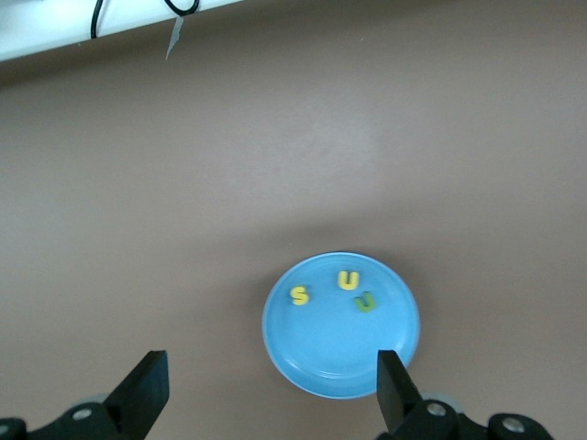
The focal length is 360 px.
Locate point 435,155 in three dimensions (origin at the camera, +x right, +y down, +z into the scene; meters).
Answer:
(0.175, -0.086, 0.446)

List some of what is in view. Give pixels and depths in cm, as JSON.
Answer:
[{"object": "blue plate", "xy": [339, 345], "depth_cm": 47.4}]

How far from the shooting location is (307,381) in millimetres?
471

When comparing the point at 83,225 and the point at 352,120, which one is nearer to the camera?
the point at 352,120

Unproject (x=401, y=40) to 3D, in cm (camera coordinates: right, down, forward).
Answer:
(12.9, -22.5, 43.2)

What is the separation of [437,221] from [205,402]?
15.95 inches

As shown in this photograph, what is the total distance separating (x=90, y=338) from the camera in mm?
499

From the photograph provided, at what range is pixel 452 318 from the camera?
0.468 meters

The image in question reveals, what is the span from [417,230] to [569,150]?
20.8 centimetres

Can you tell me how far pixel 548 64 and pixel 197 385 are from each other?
61.6 centimetres

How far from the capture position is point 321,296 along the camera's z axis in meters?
0.469

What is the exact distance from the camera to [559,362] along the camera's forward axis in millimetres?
468

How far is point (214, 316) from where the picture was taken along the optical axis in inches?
19.11

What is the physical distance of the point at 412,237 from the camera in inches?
18.06

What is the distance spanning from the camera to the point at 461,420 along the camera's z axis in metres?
0.101

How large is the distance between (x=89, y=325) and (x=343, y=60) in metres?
0.495

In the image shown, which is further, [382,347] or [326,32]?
[382,347]
